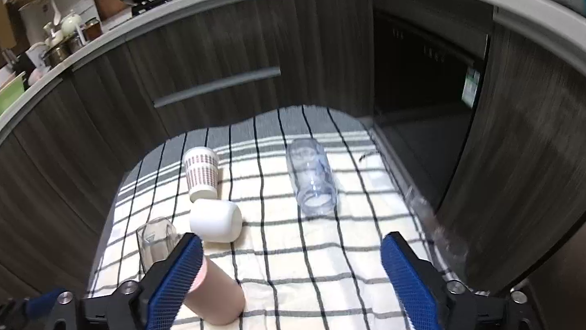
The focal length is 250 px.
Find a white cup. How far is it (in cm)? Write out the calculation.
Pixel: (216, 221)
Endpoints: (189, 219), (242, 222)
Size in the image = sqrt((242 - 189)**2 + (222 - 219)**2) = 53 px
Real size ~ 8.0 cm
Depth = focal length * real size / size in the image = 250 * 8.0 / 53 = 37.7 cm
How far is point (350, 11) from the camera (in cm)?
83.8
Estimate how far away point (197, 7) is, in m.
0.76
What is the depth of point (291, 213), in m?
0.41
